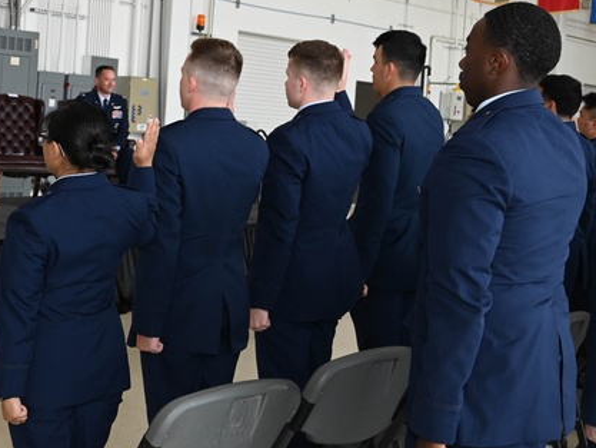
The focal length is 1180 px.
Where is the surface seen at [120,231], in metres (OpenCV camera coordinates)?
(-0.45, 0.02, 2.96)

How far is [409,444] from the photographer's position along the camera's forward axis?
2.53 meters

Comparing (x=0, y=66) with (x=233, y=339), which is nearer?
(x=233, y=339)

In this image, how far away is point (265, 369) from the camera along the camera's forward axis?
3.86m

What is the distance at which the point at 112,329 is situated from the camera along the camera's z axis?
118 inches

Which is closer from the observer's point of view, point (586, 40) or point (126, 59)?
point (126, 59)

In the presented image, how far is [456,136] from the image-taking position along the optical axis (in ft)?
7.71

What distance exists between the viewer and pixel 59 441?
2.93 m

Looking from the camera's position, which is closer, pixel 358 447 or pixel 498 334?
pixel 498 334

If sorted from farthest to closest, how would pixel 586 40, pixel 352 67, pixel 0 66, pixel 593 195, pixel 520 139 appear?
pixel 586 40 > pixel 352 67 > pixel 0 66 > pixel 593 195 > pixel 520 139

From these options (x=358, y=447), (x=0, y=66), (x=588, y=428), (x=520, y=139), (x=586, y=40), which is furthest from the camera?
(x=586, y=40)

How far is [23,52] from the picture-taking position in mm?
10501

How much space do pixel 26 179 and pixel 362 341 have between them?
24.4 feet

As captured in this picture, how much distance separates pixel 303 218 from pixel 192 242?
47cm

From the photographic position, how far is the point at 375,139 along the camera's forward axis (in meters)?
4.03

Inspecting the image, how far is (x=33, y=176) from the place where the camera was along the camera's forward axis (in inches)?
391

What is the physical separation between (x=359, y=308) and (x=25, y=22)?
7417mm

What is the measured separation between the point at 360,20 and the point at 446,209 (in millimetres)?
12307

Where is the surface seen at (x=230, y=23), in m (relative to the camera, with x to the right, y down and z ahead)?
(-0.71, -2.09, 12.45)

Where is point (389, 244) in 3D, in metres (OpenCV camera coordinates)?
(0.32, 0.07, 4.12)

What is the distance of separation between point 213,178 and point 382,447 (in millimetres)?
936

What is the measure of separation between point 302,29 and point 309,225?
9.96 m

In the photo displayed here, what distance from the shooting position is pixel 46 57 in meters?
11.0
